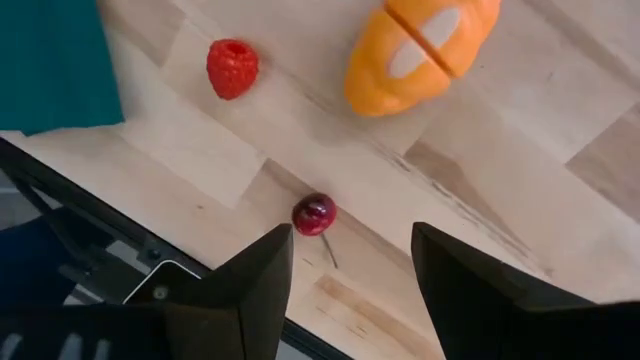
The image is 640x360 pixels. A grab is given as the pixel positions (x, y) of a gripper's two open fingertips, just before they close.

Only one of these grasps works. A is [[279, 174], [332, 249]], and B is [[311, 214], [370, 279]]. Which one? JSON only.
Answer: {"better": "A", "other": "finger_hits_object"}

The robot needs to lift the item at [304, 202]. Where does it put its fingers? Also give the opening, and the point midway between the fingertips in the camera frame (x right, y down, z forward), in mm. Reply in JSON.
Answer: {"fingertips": [[278, 193], [353, 221]], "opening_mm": 44, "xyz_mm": [-6, 14, 178]}

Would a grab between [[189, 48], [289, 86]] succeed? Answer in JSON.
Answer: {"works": true}

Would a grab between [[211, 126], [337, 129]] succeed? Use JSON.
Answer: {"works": false, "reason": "misses"}

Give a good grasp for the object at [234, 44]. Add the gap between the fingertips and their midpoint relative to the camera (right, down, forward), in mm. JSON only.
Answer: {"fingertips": [[198, 62], [282, 78]], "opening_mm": 42, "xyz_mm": [-41, -53, 154]}

